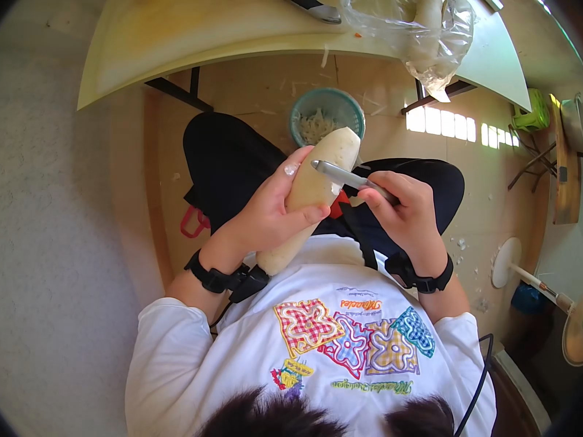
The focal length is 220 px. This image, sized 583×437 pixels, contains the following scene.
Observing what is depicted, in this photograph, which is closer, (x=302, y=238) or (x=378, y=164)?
(x=302, y=238)

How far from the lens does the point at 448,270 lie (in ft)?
0.845

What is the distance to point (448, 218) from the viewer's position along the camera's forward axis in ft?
1.577

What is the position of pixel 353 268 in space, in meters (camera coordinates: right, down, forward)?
(0.096, 0.077, 0.330)

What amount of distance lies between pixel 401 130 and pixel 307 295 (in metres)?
0.998

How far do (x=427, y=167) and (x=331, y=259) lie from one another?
42.8 cm

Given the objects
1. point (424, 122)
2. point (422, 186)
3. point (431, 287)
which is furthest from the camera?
point (424, 122)

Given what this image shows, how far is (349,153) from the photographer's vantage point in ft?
0.718

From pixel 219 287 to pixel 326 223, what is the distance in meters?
0.244

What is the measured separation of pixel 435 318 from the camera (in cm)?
27.8

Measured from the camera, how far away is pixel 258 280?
30.0 centimetres

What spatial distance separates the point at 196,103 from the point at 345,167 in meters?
0.820

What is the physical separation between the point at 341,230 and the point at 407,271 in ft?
0.490

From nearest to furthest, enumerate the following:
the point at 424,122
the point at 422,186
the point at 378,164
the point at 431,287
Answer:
the point at 422,186, the point at 431,287, the point at 378,164, the point at 424,122

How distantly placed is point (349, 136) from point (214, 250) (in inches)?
8.10

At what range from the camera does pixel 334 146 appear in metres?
0.214

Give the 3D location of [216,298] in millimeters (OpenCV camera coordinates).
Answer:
(-110, 120, 303)

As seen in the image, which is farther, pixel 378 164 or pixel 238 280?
pixel 378 164

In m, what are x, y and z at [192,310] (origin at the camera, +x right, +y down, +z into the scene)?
(-0.133, 0.126, 0.263)

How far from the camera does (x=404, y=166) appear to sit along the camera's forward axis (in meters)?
0.590

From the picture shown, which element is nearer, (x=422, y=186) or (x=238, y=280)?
(x=422, y=186)

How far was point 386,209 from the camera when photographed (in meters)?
0.232

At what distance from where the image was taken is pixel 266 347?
19.1 centimetres
